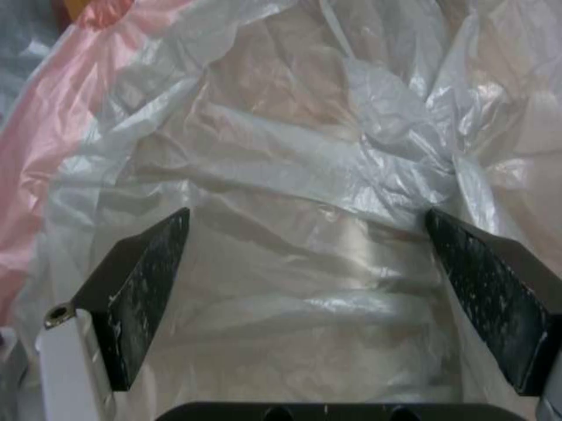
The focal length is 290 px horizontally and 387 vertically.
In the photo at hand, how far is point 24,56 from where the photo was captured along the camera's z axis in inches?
10.40

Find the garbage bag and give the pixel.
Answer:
(304, 175)

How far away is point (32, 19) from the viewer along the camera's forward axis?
26.1 centimetres

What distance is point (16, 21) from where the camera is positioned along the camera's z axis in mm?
255

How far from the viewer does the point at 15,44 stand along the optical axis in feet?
0.852
